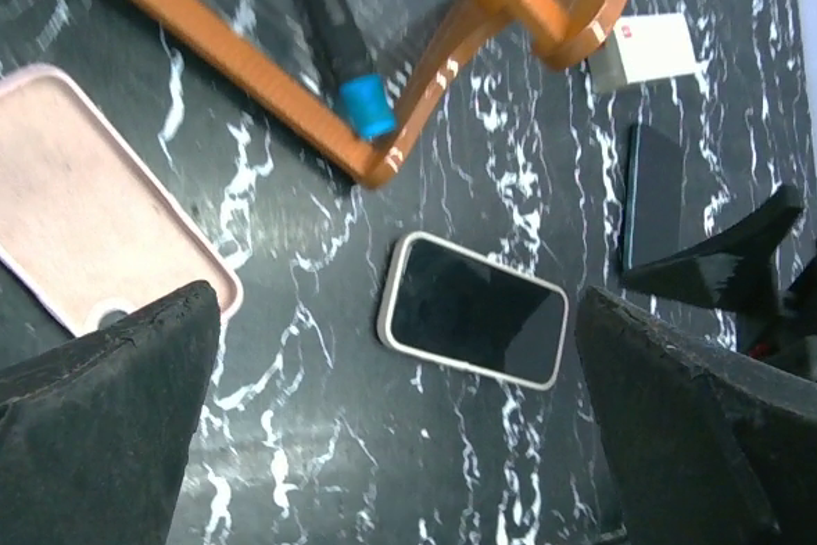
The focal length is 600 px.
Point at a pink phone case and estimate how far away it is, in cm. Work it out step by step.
Position in the image: (21, 156)
Endpoints: (15, 272), (139, 161)
Size in pixels = sqrt((139 - 15)^2 + (272 - 161)^2) = 166 px
True size ≈ 7.5 cm
Depth = focal length * true size / size in pixels = 600 * 7.5 / 166 = 27.1 cm
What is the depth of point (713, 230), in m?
0.591
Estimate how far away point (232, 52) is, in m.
0.314
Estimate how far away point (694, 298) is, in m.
0.399
